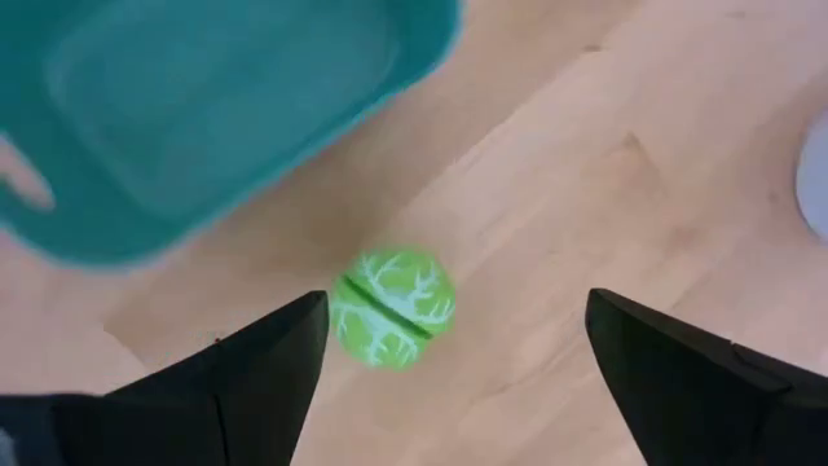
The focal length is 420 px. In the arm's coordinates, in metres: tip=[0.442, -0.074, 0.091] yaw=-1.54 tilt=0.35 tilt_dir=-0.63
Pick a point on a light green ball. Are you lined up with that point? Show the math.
Light green ball: pixel (391, 307)
Where the gripper would land: (412, 271)
Error right in the picture ≈ -0.008 m
Error up in the picture ≈ -0.013 m
Picture right, in the arm's axes = (cos(yaw), sin(yaw)) = (cos(-1.54), sin(-1.54)) = (0.031, -1.000)
Picture up, in the arm's axes = (-sin(yaw), cos(yaw)) = (1.000, 0.031)
Move = error right × picture right + error up × picture up = -0.008 × (0.031, -1.000) + (-0.013) × (1.000, 0.031) = (-0.013, 0.008) m
New position = tip + move = (0.442, -0.074) + (-0.013, 0.008) = (0.429, -0.066) m
Length of the move = √((-0.013)² + 0.008²) = 0.015 m
Lined up (within 0.02 m)? 0.015 < 0.02, so yes
